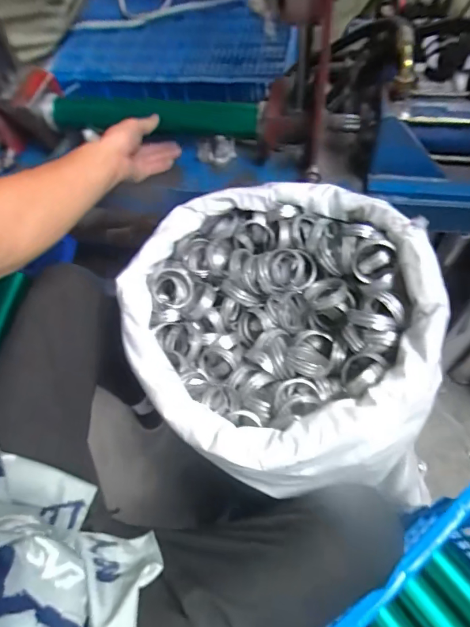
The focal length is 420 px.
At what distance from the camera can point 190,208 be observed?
60.5 centimetres

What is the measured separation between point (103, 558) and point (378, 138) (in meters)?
0.614

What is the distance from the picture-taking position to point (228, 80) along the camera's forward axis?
102.8cm

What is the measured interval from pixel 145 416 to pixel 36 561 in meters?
0.595

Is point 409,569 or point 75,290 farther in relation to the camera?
point 75,290

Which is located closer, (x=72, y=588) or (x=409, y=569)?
(x=72, y=588)

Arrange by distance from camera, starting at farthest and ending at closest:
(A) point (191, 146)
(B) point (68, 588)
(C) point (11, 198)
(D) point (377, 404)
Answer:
(A) point (191, 146) → (C) point (11, 198) → (D) point (377, 404) → (B) point (68, 588)

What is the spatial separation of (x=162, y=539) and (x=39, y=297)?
0.370 metres

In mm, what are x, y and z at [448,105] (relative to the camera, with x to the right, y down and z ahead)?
(284, -276, 554)

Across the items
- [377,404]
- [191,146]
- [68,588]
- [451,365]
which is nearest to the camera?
[68,588]

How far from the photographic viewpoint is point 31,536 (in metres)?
0.342

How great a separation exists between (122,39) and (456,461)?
4.564ft

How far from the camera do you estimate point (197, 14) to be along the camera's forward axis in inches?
49.71

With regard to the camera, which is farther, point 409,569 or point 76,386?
point 76,386

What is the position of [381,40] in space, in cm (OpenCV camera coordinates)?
(24.7, -46.2, 70.5)

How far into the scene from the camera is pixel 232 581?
43.0 cm

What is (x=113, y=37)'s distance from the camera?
120.4 cm

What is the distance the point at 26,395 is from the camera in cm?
55.7

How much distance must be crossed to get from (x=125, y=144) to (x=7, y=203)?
19.5 cm

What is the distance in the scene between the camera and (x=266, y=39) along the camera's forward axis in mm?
1058

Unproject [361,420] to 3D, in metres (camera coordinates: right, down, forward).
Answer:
(0.125, 0.106, 0.412)

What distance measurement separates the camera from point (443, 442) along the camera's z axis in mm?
902

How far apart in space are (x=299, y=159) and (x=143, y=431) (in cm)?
64.9
